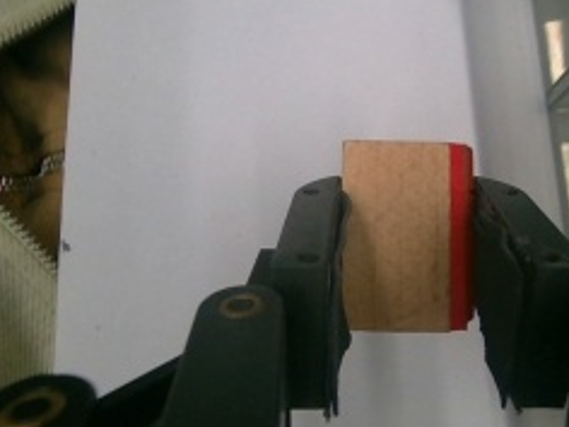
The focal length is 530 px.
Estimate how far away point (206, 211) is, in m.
0.145
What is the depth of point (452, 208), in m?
0.092
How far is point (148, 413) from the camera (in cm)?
6.2
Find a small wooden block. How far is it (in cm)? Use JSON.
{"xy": [399, 235], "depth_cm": 9.2}
